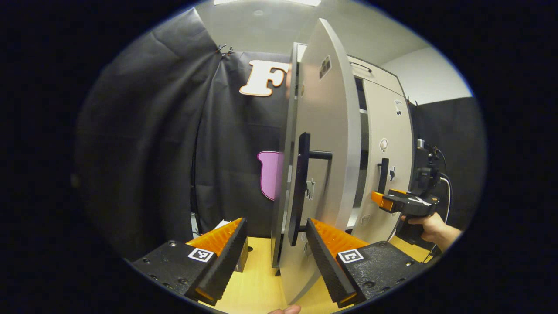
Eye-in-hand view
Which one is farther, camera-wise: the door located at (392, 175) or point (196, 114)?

Point (196, 114) is further away.

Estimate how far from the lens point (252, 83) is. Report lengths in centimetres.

Approximately 63.5 cm.

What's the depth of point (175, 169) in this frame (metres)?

It's 0.466 m away.

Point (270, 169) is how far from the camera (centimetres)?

67.7 cm, roughly.

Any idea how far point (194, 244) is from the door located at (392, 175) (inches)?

roughly 21.3 in

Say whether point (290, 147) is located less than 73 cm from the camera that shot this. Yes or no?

Yes

